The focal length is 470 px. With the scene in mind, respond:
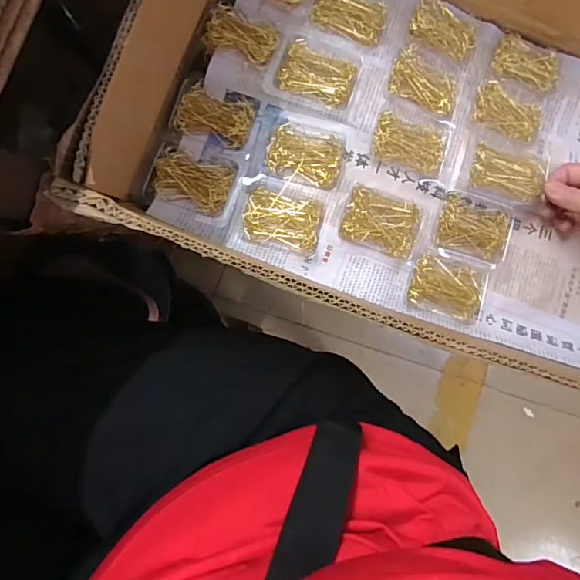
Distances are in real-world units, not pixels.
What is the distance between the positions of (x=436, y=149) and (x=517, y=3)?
16.6 cm

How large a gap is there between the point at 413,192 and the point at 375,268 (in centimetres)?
8.6

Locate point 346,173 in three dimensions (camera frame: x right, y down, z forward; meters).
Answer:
(0.057, -0.119, 0.447)

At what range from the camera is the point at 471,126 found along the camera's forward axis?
455 millimetres

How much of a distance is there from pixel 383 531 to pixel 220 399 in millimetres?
149

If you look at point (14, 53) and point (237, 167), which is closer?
point (14, 53)

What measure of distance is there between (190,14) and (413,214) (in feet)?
0.90

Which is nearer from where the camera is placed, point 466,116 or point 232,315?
point 466,116

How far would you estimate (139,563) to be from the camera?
1.061ft

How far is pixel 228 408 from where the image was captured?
1.264 feet

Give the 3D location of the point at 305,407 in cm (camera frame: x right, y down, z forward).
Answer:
(1.4, 9.2, 40.3)

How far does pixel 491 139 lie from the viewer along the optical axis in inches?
18.05

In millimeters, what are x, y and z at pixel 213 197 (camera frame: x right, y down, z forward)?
(-70, -89, 426)

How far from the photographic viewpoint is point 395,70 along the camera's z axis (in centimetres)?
42.7

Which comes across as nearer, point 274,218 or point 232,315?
point 274,218

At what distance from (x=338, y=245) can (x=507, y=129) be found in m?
0.21

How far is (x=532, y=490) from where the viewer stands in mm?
1088

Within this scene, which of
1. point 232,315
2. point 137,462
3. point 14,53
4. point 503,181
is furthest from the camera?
point 232,315

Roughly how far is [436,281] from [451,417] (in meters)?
0.71

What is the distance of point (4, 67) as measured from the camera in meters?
0.22

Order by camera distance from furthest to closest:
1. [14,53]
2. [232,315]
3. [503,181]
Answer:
[232,315] > [503,181] > [14,53]

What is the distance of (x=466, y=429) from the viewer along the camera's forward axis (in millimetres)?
1063

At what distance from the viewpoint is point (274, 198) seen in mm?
445
